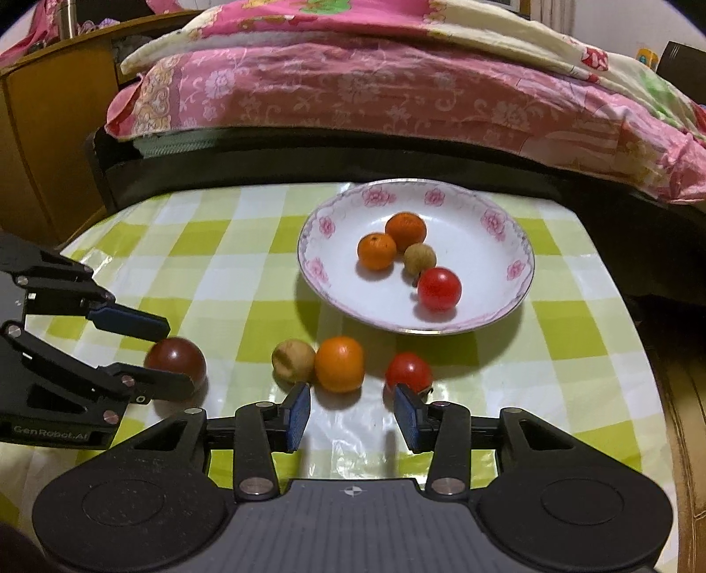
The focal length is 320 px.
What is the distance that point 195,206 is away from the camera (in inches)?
13.50

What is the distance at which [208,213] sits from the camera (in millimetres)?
333

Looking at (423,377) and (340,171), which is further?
(340,171)

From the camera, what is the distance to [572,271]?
25.1 cm

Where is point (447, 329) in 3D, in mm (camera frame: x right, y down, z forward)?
(53, 10, 184)

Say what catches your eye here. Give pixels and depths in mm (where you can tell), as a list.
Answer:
- red cherry tomato (408, 370): 180 mm
- white flowered plate (481, 265): 251 mm
- dark red tomato (177, 357): 174 mm
- brown fruit (292, 359): 191 mm
- wooden cabinet (40, 146)
- pink quilt (375, 97): 286 mm

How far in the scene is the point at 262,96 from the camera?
29.0 centimetres

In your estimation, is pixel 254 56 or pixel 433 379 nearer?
pixel 433 379

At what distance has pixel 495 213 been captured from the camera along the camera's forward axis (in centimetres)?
26.2

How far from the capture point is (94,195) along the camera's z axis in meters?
0.634

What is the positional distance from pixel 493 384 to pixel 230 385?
171 mm

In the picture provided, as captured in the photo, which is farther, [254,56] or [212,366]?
[254,56]

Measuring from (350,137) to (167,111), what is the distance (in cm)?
24.6

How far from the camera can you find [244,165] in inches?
13.59

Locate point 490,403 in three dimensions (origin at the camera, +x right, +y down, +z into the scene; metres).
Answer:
(0.084, 0.057, 0.185)

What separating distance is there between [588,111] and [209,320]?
0.436 m

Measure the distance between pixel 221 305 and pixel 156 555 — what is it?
23.4cm

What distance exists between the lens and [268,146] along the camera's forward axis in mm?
330
